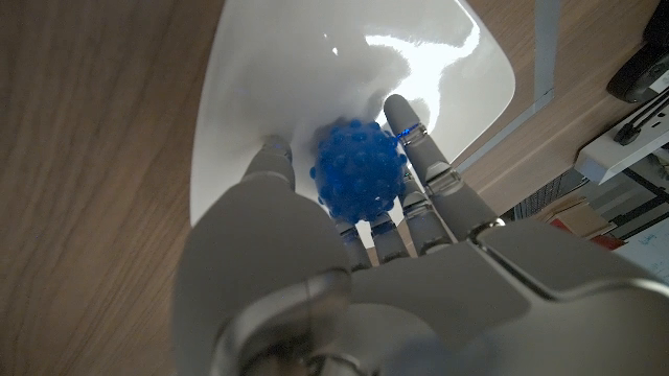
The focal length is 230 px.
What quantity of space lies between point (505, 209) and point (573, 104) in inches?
8.83

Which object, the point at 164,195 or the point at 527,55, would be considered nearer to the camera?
the point at 164,195

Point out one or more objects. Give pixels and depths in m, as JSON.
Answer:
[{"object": "white paper plate", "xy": [439, 52], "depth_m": 0.152}, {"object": "blue bumpy stress ball", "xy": [358, 172], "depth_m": 0.123}]

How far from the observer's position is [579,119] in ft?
0.99

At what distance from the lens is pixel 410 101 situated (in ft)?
0.55

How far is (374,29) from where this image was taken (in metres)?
0.13

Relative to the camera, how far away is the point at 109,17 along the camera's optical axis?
9.2 cm

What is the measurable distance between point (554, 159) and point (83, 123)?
1.742 feet

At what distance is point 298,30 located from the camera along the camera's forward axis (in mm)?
117

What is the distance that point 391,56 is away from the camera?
142 mm

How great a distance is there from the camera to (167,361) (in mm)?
364

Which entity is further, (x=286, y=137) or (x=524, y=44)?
(x=524, y=44)

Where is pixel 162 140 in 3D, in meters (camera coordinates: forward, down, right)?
(0.132, -0.031, -0.098)

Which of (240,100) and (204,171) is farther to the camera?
(204,171)

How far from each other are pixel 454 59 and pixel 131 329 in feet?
1.30

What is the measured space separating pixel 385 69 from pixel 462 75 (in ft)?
0.22

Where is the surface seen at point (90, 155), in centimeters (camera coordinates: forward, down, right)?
(12.4, -2.2, -13.1)

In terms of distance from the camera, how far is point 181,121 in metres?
0.13
